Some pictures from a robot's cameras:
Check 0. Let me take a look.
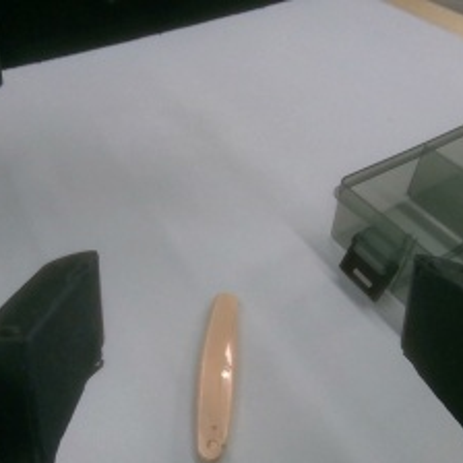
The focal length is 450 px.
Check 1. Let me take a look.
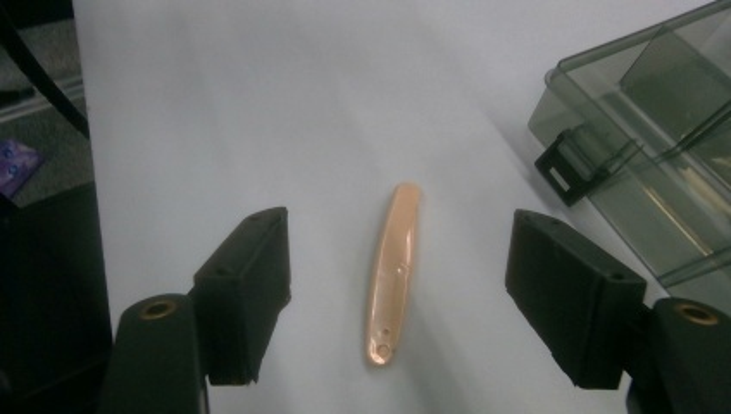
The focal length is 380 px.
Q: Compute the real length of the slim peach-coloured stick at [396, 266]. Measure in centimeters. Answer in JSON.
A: {"result_cm": 8.2}
